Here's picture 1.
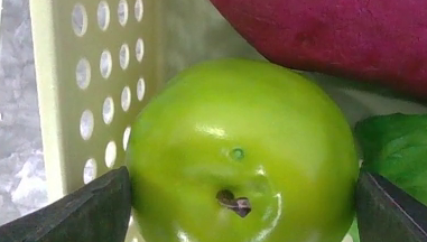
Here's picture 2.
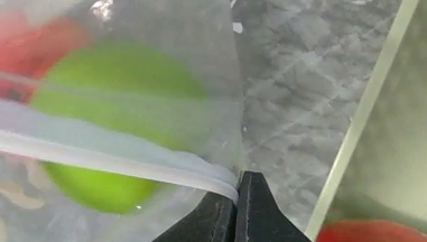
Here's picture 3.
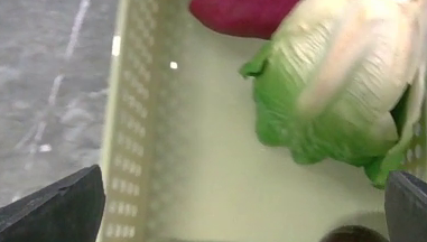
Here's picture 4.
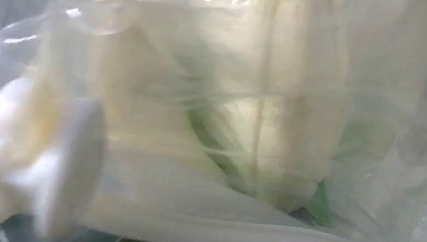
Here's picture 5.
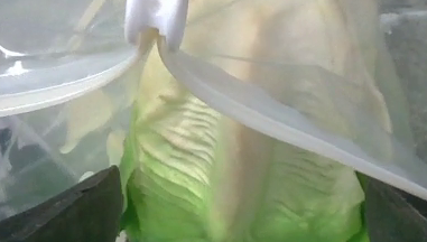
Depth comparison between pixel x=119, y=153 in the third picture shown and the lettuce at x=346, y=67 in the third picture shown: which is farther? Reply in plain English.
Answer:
Pixel x=119, y=153 in the third picture shown is farther.
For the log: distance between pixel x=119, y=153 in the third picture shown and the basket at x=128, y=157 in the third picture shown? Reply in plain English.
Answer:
Somewhere around 17 millimetres.
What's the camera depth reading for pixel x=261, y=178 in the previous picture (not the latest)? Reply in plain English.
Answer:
About 87 millimetres.
